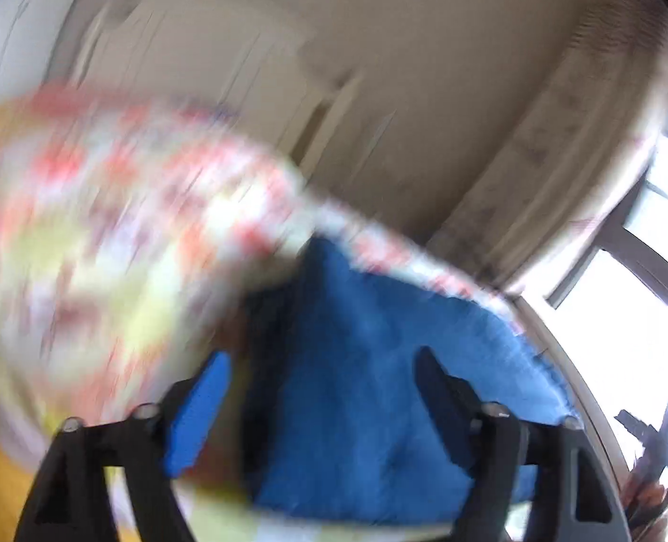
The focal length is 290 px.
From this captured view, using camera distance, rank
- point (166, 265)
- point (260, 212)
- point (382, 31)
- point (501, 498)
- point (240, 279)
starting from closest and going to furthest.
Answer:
point (501, 498), point (166, 265), point (240, 279), point (260, 212), point (382, 31)

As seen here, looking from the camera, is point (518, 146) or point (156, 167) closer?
point (156, 167)

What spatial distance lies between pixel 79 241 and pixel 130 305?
0.251 ft

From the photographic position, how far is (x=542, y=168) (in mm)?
943

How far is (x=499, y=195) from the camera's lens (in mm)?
1045

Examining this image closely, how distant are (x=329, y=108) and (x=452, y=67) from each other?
0.62 m

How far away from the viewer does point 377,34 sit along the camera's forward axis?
0.95 metres

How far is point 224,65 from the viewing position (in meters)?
0.97

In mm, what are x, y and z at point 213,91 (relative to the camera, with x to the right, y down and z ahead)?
(-515, -788, 1027)

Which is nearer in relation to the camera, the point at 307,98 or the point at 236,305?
the point at 236,305

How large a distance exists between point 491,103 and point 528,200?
1.825ft

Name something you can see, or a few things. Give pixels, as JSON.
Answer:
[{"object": "coat", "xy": [369, 392]}]

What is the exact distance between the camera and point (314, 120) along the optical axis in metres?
1.14

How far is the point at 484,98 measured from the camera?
3.585ft

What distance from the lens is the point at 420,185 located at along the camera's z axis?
4.380 ft

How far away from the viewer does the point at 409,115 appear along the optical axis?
1.16 metres

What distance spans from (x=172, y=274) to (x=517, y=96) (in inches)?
63.71

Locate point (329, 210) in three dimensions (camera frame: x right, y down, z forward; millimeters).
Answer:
(-8, -126, 604)
